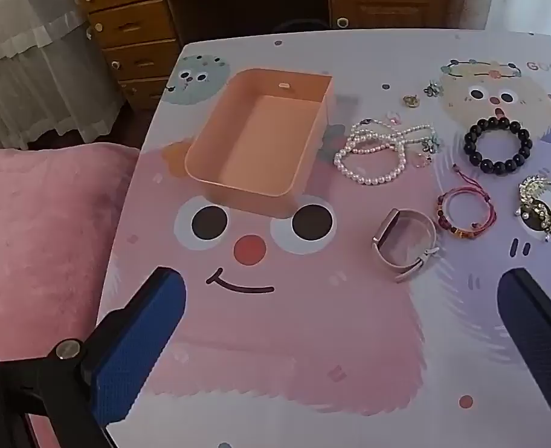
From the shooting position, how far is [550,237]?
32.5cm

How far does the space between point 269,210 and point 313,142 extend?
0.304 feet

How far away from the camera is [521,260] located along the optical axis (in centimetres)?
32.4

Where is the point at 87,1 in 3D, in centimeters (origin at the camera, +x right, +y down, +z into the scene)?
(-68.4, -69.8, 98.4)

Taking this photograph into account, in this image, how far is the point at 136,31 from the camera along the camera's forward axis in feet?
3.575

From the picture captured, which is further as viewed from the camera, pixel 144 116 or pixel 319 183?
pixel 144 116

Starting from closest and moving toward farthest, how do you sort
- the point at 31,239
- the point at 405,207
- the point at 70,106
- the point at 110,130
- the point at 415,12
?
1. the point at 405,207
2. the point at 31,239
3. the point at 415,12
4. the point at 70,106
5. the point at 110,130

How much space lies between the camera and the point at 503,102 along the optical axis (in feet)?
1.378

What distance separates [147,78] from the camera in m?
1.276

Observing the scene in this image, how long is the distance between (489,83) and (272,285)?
40.8 centimetres

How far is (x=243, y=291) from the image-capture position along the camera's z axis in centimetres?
37.1

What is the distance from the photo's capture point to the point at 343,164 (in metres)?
0.420

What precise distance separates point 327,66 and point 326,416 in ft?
1.504

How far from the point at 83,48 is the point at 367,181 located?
51.15 inches

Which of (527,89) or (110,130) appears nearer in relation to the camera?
(527,89)

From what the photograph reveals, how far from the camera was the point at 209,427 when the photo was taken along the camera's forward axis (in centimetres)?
31.3

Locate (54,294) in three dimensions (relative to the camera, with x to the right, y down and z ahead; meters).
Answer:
(-0.401, 0.142, 0.577)

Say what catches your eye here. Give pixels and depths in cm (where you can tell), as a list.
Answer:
- watch (404, 245): 36.1 cm
- red cord bracelet (464, 212)
- black bead bracelet (497, 145)
- pearl bracelet (370, 156)
- empty orange box (255, 145): 45.7 cm
- gold brooch (545, 205): 34.1 cm
